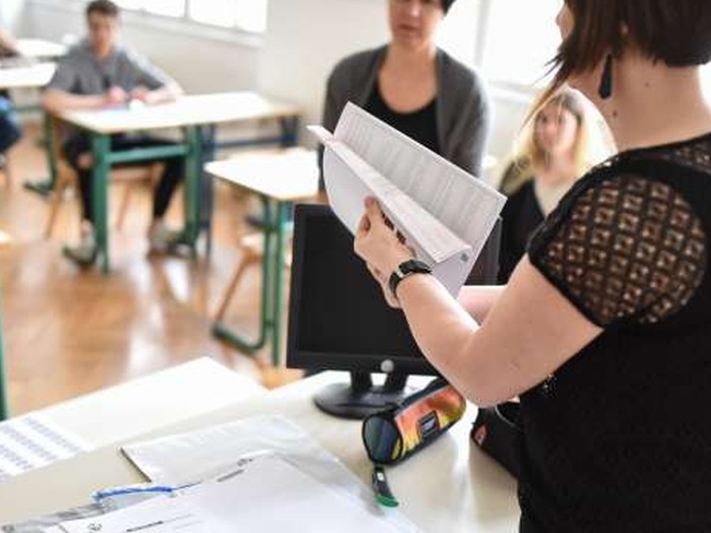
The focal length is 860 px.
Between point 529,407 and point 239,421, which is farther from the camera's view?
point 239,421

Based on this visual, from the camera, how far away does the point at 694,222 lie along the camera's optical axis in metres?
0.75

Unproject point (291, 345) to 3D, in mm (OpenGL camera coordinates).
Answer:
(-111, -137, -1483)

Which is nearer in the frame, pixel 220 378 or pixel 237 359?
pixel 220 378

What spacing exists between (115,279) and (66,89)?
112cm

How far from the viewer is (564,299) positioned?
77 cm

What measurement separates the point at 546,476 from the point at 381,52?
67.8 inches

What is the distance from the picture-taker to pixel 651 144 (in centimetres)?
80

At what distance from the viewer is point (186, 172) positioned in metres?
4.72

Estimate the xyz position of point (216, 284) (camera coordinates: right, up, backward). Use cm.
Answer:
(-68, -9, -425)

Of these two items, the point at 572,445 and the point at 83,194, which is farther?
the point at 83,194

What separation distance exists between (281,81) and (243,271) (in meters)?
1.98

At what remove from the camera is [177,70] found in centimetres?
647

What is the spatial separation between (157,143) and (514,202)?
261 cm

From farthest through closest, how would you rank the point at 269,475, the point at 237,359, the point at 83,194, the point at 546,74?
the point at 83,194, the point at 237,359, the point at 269,475, the point at 546,74

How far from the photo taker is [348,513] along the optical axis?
3.84 feet

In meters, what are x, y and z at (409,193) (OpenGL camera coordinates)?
(0.07, 0.09, -1.05)

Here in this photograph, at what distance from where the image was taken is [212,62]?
6.17 metres

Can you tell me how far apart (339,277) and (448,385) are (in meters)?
0.26

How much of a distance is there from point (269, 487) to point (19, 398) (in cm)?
214

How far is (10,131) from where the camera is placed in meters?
5.59

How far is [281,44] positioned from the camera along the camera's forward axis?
5325 mm

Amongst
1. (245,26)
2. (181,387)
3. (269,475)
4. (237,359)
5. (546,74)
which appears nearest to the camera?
(546,74)
